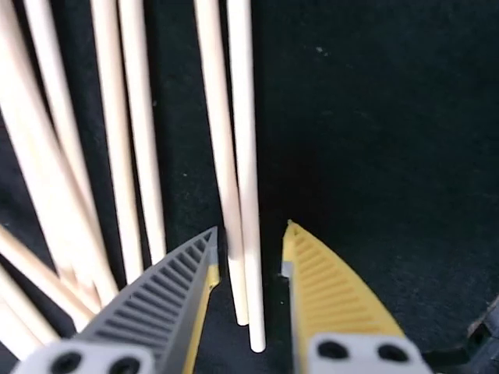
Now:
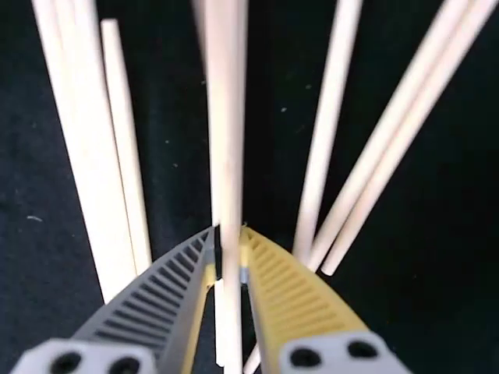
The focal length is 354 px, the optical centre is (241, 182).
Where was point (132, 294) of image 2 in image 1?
on the gripper
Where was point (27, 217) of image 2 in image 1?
out of view
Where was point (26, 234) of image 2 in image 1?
out of view
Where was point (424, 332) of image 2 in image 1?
hidden
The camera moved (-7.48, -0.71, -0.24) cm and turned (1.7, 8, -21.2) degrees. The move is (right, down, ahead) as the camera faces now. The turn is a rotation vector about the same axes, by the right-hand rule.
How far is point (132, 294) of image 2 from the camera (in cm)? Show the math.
Match in image 1: it moves with the camera, so can't triangulate
Estimated depth ≈ 9.2 cm
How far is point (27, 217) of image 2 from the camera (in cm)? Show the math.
Match in image 1: out of view, so can't triangulate
Estimated depth ≈ 12.2 cm
